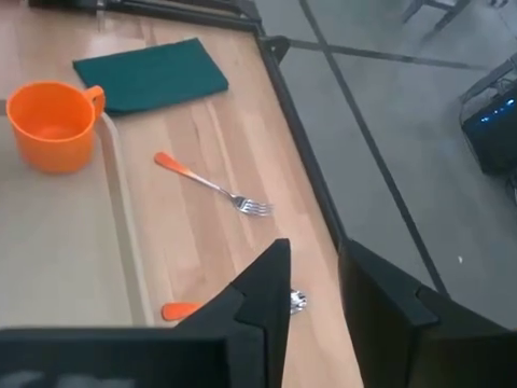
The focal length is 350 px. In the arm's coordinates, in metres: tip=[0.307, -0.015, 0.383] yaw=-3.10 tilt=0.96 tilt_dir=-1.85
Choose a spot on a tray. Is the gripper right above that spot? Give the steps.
Tray: at (38, 248)
Where the gripper would land: (155, 357)
Gap right in the picture ≈ -0.159 m
Gap up in the picture ≈ 0.112 m
Picture right, in the arm's axes = (cos(yaw), sin(yaw)) = (cos(-3.10), sin(-3.10)) = (-0.999, -0.042)
Picture up, in the arm's axes = (-sin(yaw), cos(yaw)) = (0.042, -0.999)
Move = gap right · picture right + gap up · picture up = -0.159 · (-0.999, -0.042) + 0.112 · (0.042, -0.999) = (0.164, -0.105) m
Goal = tip + move = (0.307, -0.015) + (0.164, -0.105) = (0.471, -0.120) m
Length of the move = √(0.164² + (-0.105)²) = 0.195 m
Lined up (within 0.02 m)? 0.195 ≥ 0.02, so no
